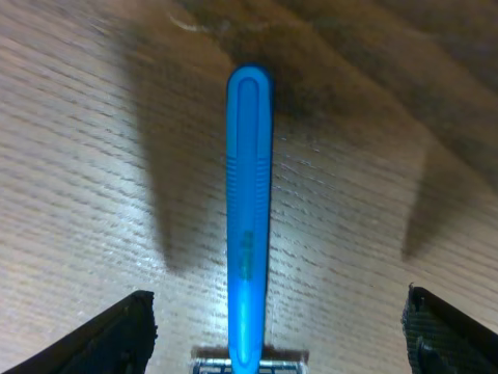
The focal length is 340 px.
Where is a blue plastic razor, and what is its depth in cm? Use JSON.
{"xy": [250, 82], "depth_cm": 7.3}
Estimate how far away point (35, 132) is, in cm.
8.8
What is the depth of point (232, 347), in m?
0.100
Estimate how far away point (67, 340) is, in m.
0.070
